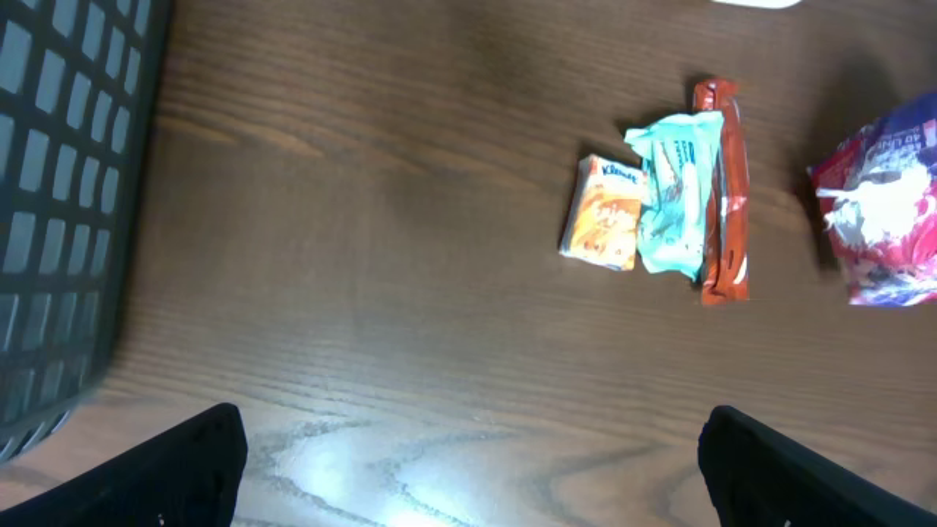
Input: Looking at the image, how far left or right of the fingertips is the green packet at 675,145?
A: 144 millimeters to the left B: 144 millimeters to the right
Output: B
Input: How far to go forward till I'm level with the green packet at 675,145?
A: 268 millimeters B: 138 millimeters
Output: A
